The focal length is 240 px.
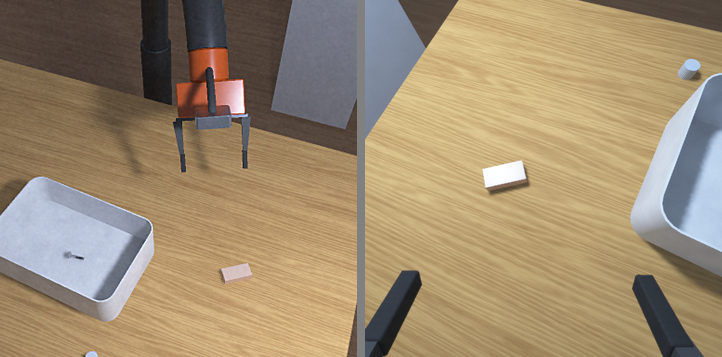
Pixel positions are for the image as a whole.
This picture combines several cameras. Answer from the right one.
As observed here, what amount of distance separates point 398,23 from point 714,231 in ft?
2.796

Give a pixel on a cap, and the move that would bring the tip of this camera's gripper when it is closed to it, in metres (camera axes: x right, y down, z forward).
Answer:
[688,69], offset (0.220, -0.211, 0.251)

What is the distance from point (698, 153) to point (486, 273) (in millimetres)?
327

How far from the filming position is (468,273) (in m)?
0.302

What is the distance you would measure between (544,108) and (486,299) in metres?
0.280

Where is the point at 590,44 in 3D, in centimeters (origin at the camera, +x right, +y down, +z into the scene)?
(7.6, -22.5, 41.4)

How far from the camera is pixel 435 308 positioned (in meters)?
0.290

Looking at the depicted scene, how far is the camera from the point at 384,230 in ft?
1.048

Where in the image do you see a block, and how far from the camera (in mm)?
(504, 176), 325 mm

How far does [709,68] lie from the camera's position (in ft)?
1.297

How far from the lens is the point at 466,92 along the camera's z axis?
1.273ft

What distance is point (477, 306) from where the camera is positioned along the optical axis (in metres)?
0.291

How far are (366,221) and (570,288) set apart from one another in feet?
0.957

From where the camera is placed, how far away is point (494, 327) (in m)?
0.284

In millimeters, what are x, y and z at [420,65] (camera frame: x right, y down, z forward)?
(-217, -198, 407)

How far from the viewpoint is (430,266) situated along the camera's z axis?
1.000 feet
